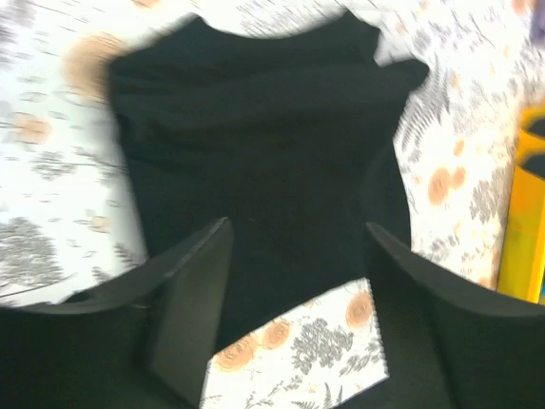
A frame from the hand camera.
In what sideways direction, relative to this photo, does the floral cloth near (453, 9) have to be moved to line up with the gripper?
Left
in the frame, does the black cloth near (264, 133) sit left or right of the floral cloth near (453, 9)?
Left
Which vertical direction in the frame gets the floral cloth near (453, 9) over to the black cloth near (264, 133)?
Down
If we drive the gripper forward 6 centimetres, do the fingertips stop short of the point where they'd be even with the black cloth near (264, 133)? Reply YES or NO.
YES
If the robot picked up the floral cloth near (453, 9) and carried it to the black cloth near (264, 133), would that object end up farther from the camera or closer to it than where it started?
Closer
